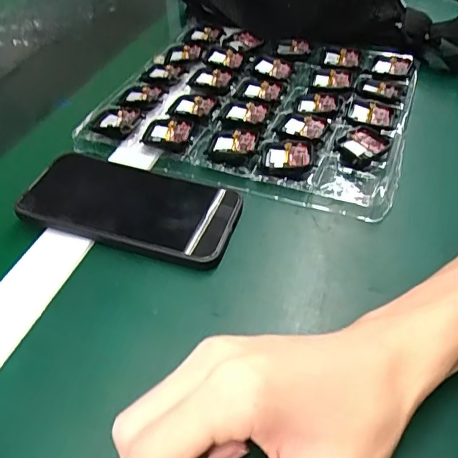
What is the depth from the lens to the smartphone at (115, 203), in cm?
37.1
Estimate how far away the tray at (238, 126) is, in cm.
48.5
